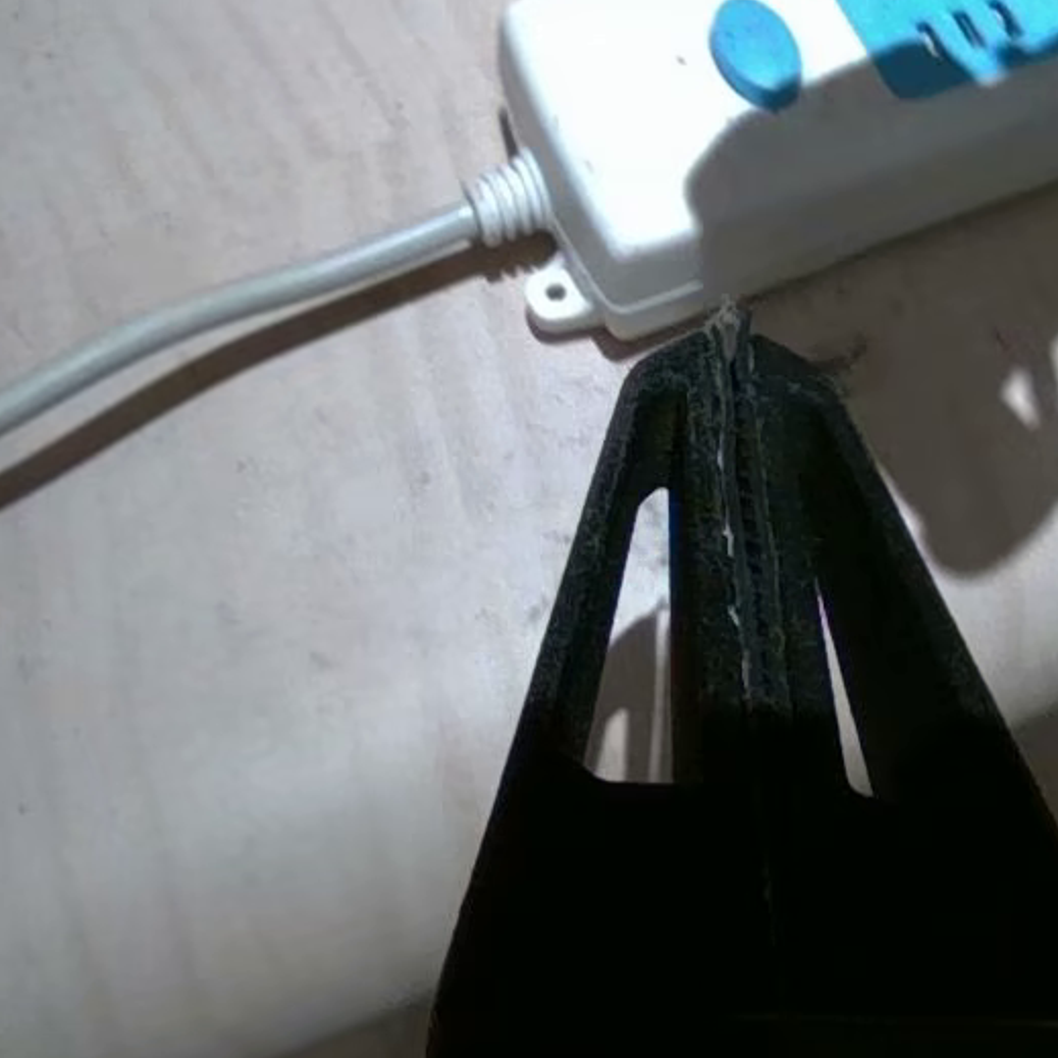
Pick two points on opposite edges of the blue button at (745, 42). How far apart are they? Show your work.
Actual span ≈ 1.7 cm
Edge pixels: (715, 12), (798, 94)
Apparent span = √((798 - 715)² + (94 - 12)²) = 117 px
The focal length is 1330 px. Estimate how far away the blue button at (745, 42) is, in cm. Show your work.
Depth = focal length · actual span / apparent span = 1330 · 1.7 / 117 = 19.3 cm
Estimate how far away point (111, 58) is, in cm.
24.0
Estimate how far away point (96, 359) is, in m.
0.21
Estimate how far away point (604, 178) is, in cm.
18.6
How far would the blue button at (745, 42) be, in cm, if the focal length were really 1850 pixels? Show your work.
Depth = focal length · actual span / apparent span = 1850 · 1.7 / 117 = 26.9 cm
